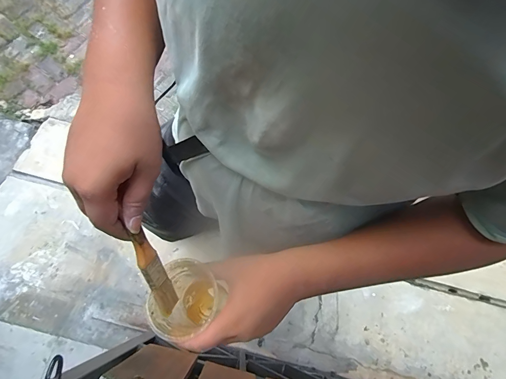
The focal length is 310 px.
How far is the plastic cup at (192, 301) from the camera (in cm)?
39.1
